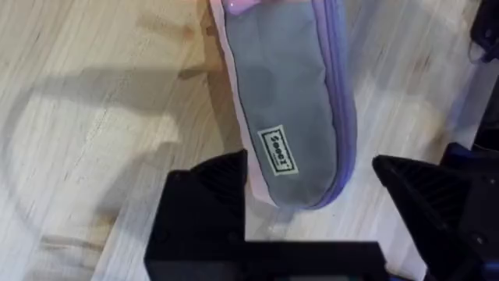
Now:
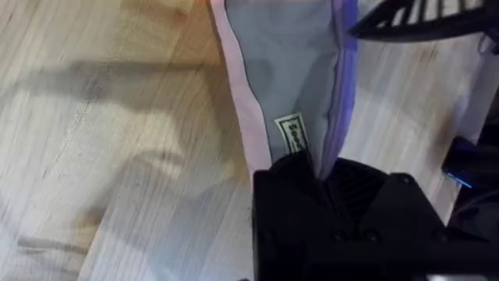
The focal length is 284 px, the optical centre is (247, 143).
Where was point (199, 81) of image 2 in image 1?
[206, 91]
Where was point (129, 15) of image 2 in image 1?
[142, 32]
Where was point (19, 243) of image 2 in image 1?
[42, 240]
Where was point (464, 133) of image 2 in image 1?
[458, 139]
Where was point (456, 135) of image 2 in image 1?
[450, 141]
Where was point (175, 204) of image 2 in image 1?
hidden
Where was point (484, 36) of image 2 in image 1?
[475, 45]
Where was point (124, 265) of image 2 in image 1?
[136, 262]
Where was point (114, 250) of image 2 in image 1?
[127, 248]
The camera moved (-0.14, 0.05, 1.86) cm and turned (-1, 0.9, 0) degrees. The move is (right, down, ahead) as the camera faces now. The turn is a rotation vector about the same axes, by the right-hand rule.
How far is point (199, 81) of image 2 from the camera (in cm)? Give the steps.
Same point in image 1: (206, 91)
Lens distortion: small
With the camera's turn undone = (206, 91) rotated by (1, -0.9, 0) degrees = (201, 86)
Shift in y = 86 − 81 = 5 px, too small to triangulate
Estimated depth ≈ 23.4 cm
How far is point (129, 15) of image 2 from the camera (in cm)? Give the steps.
Same point in image 1: (142, 32)
Lens distortion: small
With the camera's turn undone = (142, 32) rotated by (1, -0.9, 0) degrees = (136, 26)
Shift in y = 26 − 15 = 11 px
Pixels from centre = 26 − 143 = -117 px
Depth = (focal length × move down − pixels from centre × move ahead) / shift = (284 × 0.05 − (-117) × 1.86) / 11 = (14.2 − (-217.62)) / 11 = 231.82 / 11 = 21.1 cm
